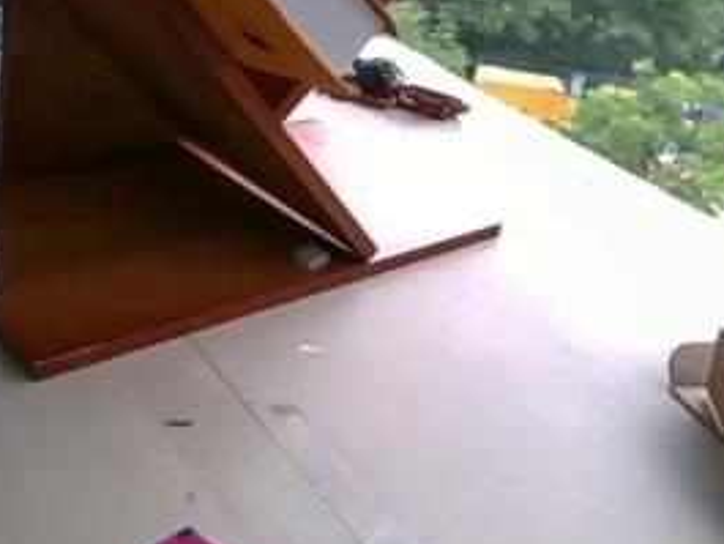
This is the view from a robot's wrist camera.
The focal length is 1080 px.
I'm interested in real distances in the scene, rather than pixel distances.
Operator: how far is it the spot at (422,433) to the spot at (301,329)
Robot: Somewhere around 0.082m.
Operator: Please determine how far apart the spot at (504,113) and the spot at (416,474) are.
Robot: 0.438m or so.
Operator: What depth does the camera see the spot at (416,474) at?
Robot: The depth is 0.414m.
